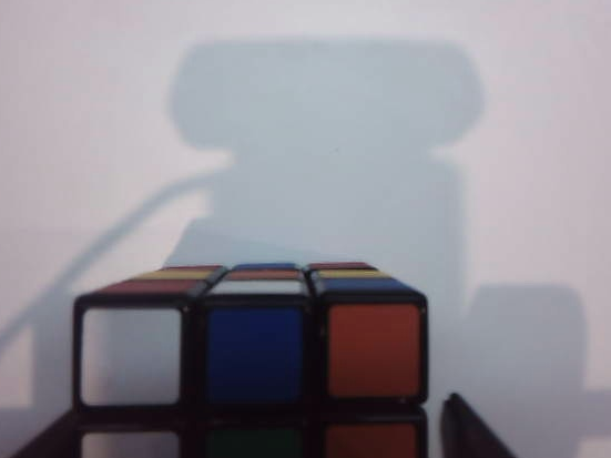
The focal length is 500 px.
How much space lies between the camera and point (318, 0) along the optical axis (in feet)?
0.456

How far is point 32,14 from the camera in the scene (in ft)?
0.446

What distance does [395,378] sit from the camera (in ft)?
0.266

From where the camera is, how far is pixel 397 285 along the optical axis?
0.090 meters

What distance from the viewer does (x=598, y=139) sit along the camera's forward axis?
0.143 meters

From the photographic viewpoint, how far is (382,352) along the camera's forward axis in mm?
81

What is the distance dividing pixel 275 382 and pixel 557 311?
0.327ft

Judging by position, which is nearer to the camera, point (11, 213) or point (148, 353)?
point (148, 353)

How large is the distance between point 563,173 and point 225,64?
10.1 centimetres

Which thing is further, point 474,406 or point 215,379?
point 474,406

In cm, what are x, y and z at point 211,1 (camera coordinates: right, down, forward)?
(-2.6, -6.2, 13.8)

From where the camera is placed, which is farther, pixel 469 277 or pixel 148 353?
pixel 469 277

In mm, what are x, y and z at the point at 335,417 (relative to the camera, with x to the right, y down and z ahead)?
(5, 30, 81)

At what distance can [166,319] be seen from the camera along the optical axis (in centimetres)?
8.0

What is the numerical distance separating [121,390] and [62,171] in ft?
0.260

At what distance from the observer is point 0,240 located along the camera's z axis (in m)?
0.137

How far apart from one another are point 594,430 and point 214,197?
128mm

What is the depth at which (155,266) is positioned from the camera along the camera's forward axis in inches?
5.46

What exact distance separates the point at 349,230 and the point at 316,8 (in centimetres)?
6.2

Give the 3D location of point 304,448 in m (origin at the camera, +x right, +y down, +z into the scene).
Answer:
(0.000, 0.035, 0.081)

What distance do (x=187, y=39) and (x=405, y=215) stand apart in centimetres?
7.7
